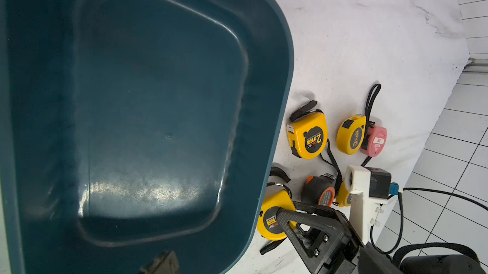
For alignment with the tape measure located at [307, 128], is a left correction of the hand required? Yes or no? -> No
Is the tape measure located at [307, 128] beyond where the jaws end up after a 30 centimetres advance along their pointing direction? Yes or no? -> No
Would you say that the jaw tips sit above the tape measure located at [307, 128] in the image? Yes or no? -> No
